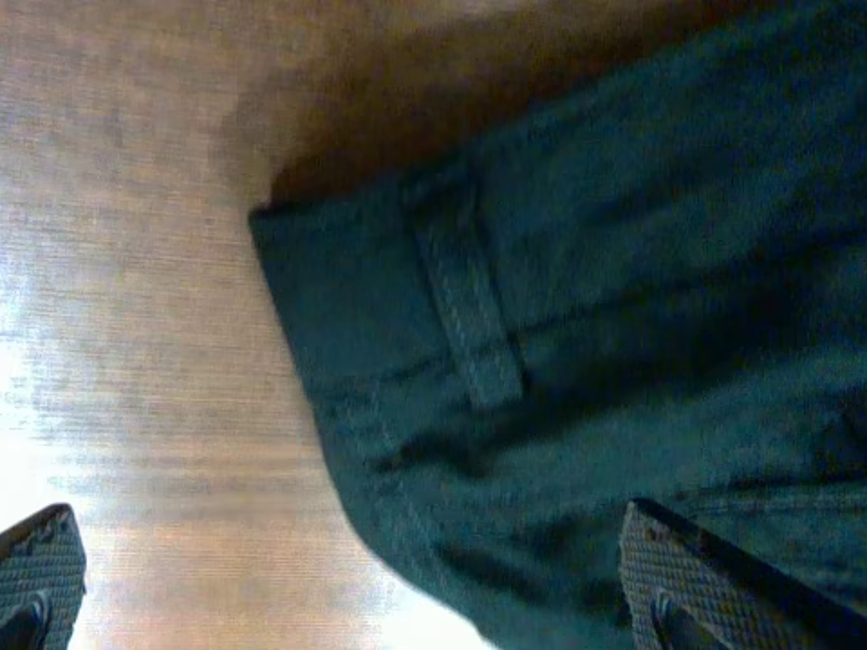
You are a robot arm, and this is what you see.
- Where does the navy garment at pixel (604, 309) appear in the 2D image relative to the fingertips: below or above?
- above
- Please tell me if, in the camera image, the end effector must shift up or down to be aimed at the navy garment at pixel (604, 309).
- up
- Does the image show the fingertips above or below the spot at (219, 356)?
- below
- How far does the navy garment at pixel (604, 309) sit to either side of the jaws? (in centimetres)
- 5.4 cm right
